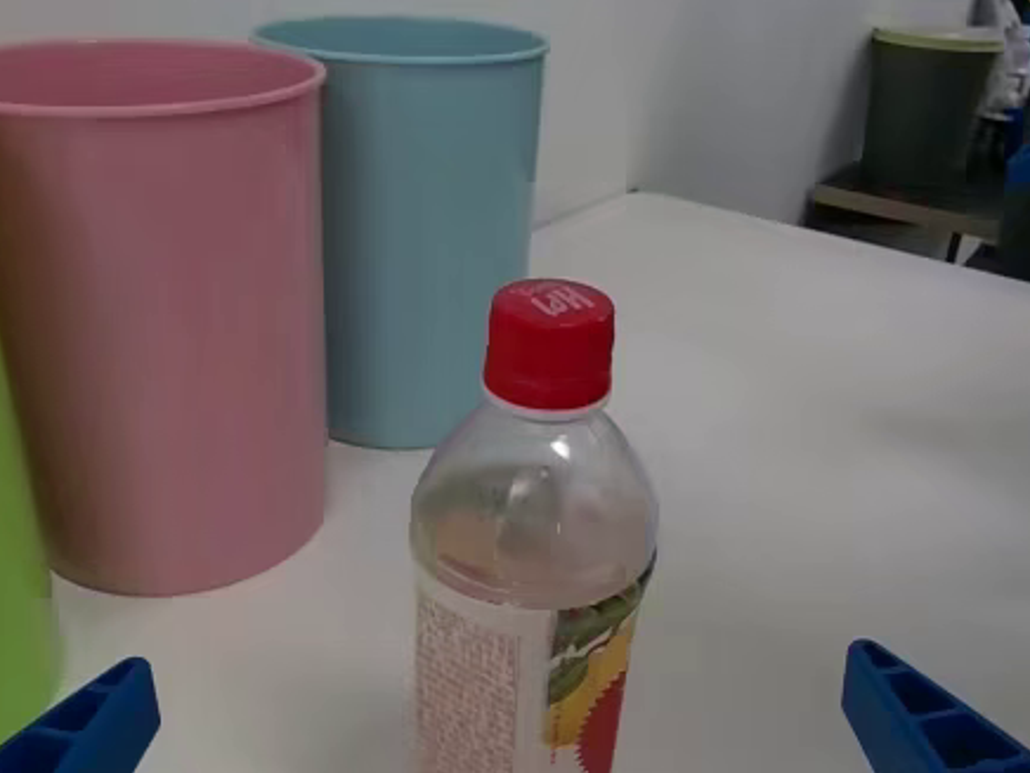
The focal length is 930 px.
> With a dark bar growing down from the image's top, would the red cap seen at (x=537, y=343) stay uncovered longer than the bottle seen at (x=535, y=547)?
no
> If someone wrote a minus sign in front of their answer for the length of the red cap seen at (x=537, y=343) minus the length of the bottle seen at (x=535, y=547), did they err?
no
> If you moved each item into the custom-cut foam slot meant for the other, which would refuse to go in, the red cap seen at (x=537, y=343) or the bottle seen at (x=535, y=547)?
the bottle
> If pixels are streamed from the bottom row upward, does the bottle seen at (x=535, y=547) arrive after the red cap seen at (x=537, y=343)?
no
